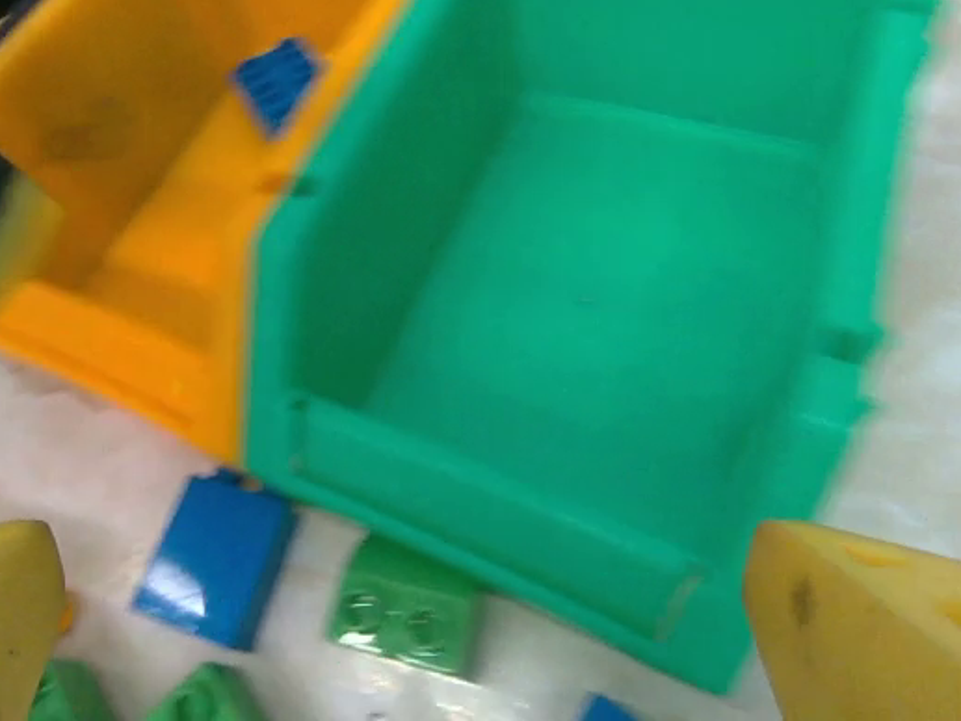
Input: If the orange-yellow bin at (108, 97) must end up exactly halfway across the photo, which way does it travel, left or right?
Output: right
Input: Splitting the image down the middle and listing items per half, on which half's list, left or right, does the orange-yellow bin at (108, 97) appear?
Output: left
